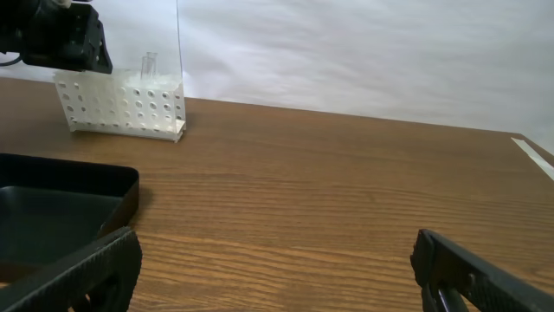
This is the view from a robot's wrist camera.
**What length does the perforated white block have?**
Around 0.194 m, longest side.

**Does the perforated white block stretch wider than 0.2 m?**
no

**What depth does the camera see the tray at?**
Around 0.336 m.

